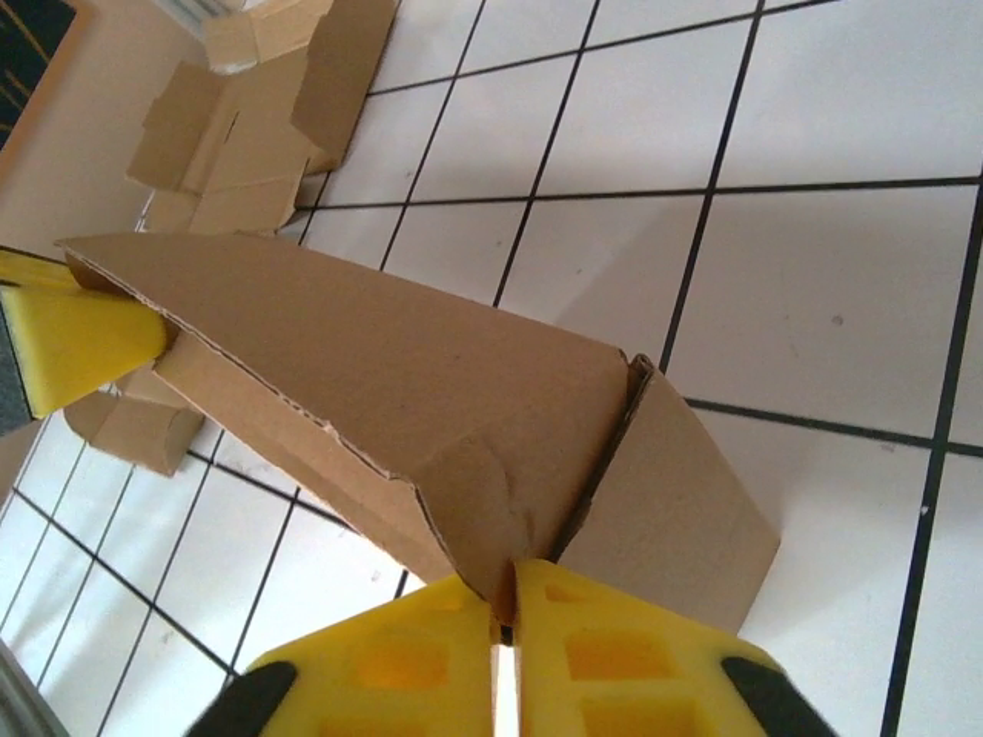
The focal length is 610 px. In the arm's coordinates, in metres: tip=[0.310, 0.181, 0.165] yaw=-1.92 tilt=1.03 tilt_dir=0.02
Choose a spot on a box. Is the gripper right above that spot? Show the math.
Box: at (479, 438)
Where the gripper would land: (737, 638)
Error right in the image ≈ 0.011 m, ignoring height (the point only appears left of the landing spot because of the viewpoint)
Error up in the image ≈ 0.017 m
Image right, in the arm's axes = (cos(yaw), sin(yaw)) = (cos(-1.92), sin(-1.92)) = (-0.342, -0.940)
Image up, in the arm's axes = (-sin(yaw), cos(yaw)) = (0.940, -0.342)
Move = error right × image right + error up × image up = 0.011 × (-0.342, -0.940) + 0.017 × (0.940, -0.342) = (0.012, -0.016) m
Goal = tip + move = (0.310, 0.181) + (0.012, -0.016) = (0.322, 0.165) m
Distance to move = √(0.012² + (-0.016)²) = 0.02000 m
Lined up (within 0.02 m)? 0.02000 ≥ 0.02, so no
